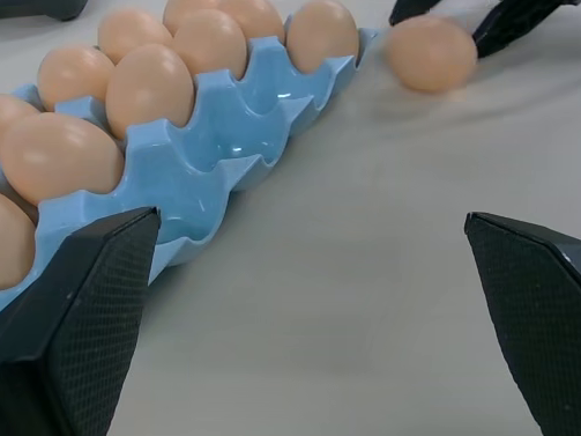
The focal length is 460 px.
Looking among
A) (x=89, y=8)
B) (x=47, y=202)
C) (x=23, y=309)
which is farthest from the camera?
(x=89, y=8)

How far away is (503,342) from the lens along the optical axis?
0.089 meters

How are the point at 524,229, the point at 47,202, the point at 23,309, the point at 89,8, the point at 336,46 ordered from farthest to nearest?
the point at 89,8
the point at 336,46
the point at 47,202
the point at 524,229
the point at 23,309

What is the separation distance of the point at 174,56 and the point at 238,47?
3.9 cm

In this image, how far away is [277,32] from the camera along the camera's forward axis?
26.5 cm

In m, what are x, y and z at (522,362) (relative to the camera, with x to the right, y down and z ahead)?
(0.041, 0.026, 0.082)

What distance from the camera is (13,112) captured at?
0.191 m

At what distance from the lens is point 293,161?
0.808 feet

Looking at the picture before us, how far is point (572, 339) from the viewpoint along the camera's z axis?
69 mm

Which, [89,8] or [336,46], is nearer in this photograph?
[336,46]

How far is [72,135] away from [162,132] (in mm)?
35

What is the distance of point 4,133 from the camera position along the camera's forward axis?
0.609 ft

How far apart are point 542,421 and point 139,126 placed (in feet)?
0.571

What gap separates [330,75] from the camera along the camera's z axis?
0.236 meters

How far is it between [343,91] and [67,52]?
0.518ft

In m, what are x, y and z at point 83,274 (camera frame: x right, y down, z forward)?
(-0.030, 0.008, 0.066)

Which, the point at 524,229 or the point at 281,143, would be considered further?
the point at 281,143

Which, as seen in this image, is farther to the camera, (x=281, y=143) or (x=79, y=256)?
(x=281, y=143)

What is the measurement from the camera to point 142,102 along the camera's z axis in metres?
0.199

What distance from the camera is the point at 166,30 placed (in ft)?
0.776

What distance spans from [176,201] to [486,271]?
0.134 metres

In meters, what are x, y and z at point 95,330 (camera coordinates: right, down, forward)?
(-0.029, 0.017, 0.068)

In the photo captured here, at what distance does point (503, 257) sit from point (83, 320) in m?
0.075
